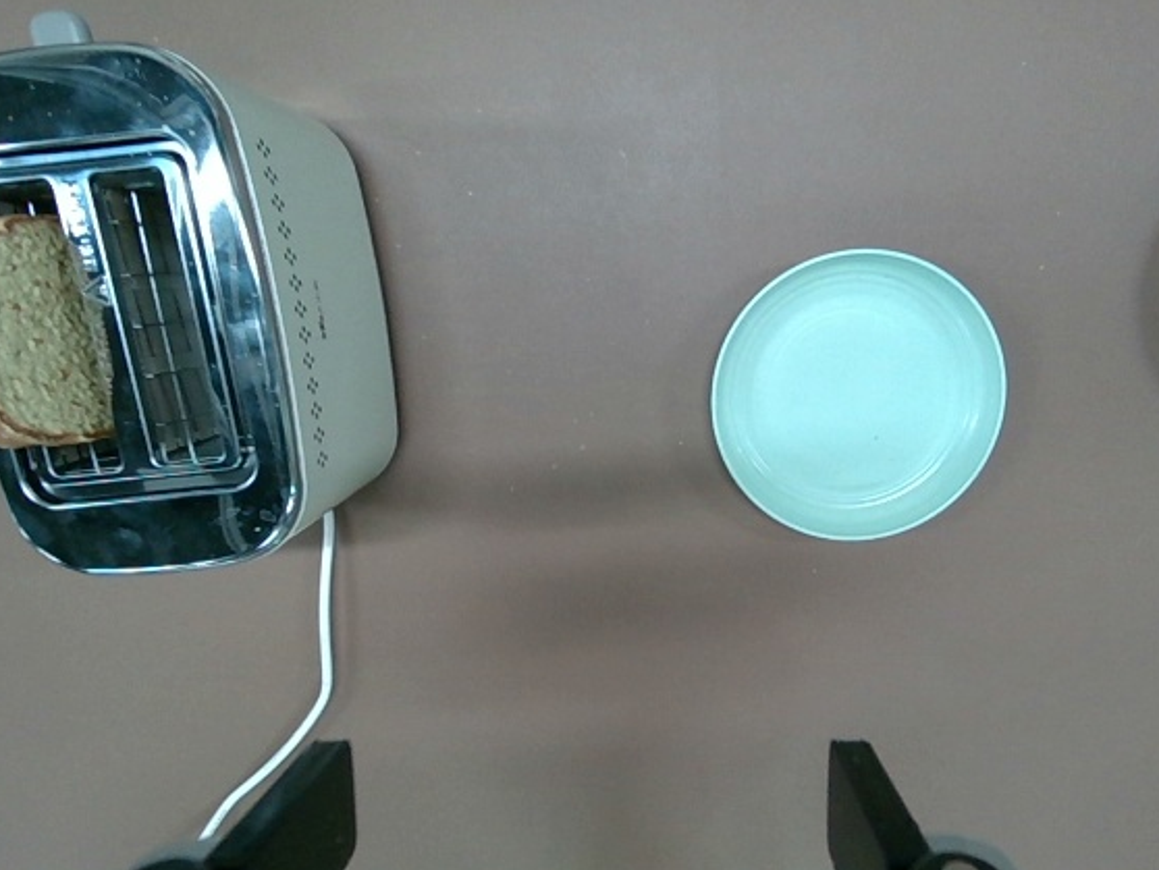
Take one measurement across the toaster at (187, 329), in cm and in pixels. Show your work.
True size ≈ 24.2 cm
Edge pixels: (172, 53), (200, 567)
Size in pixels = sqrt((200 - 172)^2 + (567 - 53)^2) = 515 px
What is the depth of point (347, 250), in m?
0.49
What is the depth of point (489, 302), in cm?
55.5
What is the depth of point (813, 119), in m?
0.53
